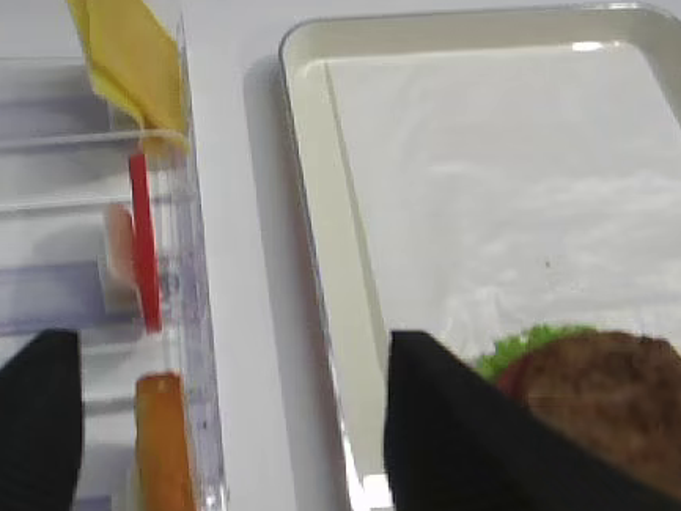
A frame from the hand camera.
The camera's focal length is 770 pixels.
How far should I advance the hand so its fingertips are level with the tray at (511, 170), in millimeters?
about 314 mm

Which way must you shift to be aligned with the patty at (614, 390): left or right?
right

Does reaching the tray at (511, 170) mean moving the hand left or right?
right

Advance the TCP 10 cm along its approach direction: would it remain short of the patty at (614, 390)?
yes

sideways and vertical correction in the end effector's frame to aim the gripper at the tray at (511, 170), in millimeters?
162 mm to the right and 72 mm down

